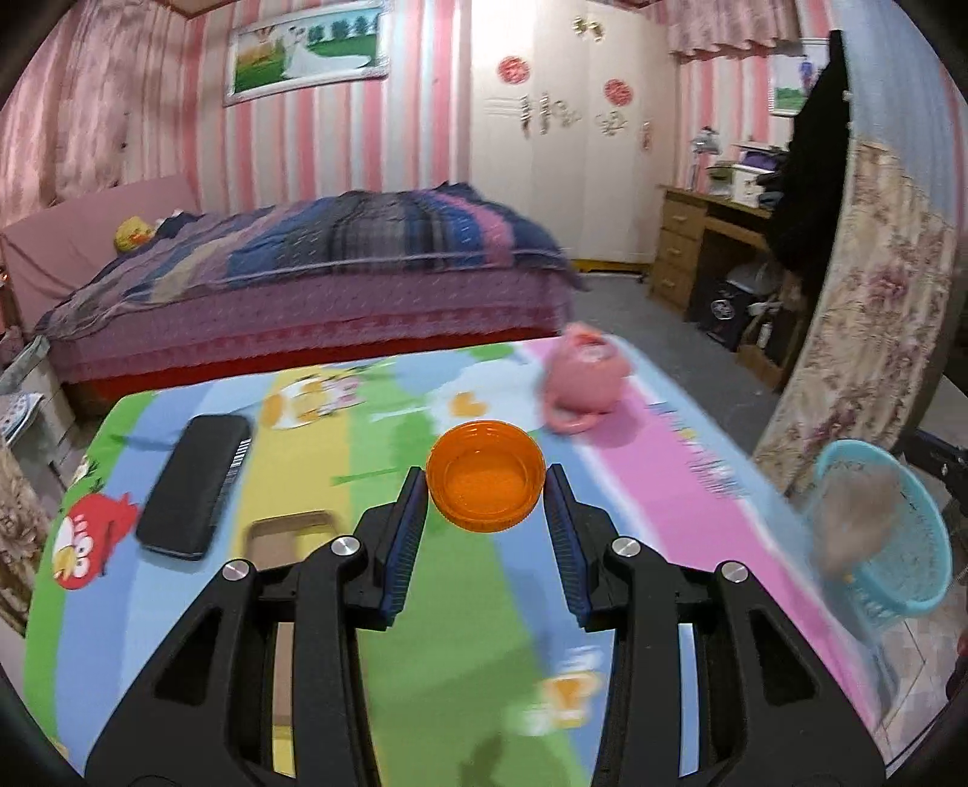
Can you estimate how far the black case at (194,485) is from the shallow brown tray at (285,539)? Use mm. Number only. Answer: 101
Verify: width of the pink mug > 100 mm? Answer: Nope
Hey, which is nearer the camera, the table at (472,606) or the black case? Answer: table
